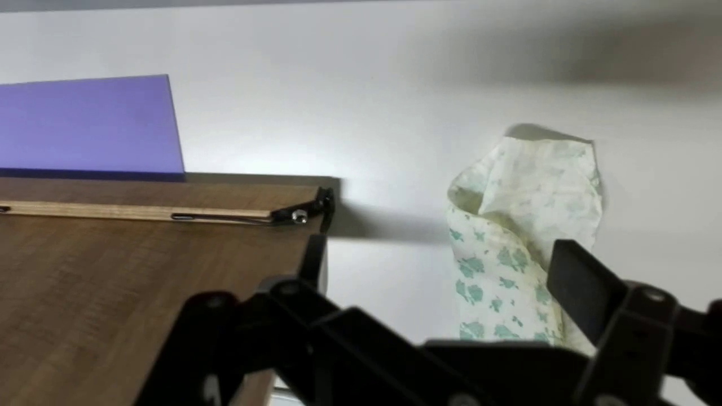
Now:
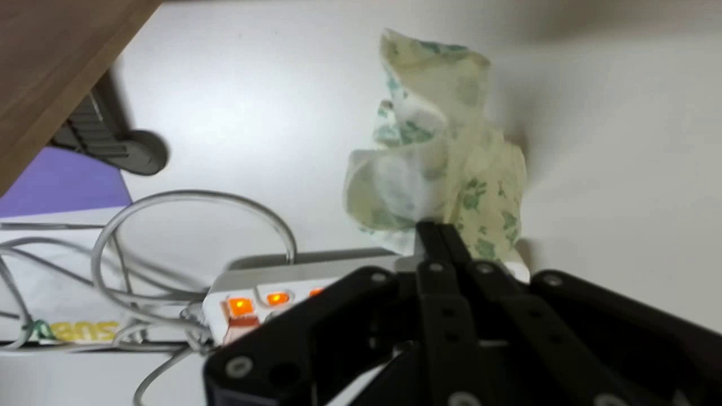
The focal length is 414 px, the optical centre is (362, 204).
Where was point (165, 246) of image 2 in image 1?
out of view
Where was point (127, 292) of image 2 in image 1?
out of view
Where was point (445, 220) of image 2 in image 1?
moved
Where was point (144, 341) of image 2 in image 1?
out of view
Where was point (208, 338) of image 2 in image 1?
out of view
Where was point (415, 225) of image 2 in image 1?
moved
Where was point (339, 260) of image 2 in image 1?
out of view
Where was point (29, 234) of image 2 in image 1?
out of view
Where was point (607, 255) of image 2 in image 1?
out of view
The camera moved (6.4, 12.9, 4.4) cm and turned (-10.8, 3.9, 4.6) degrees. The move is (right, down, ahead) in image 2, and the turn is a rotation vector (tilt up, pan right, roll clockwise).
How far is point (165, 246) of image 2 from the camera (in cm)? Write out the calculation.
Same point in image 1: out of view, so can't triangulate
Estimated depth ≈ 43.4 cm
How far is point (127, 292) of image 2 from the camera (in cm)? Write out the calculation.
Same point in image 1: out of view, so can't triangulate
Estimated depth ≈ 46.0 cm
